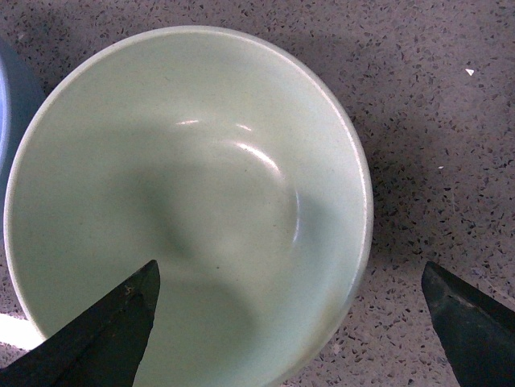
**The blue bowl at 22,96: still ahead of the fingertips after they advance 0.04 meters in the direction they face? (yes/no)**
yes

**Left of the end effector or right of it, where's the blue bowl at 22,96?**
Left, as far as I can tell.

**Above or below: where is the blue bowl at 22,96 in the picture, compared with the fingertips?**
In the picture, the blue bowl at 22,96 is above the fingertips.

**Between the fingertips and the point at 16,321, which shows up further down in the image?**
In the image, the point at 16,321 appears further down.

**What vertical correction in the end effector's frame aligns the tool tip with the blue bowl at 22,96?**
The gripper should go 0.040 meters up.

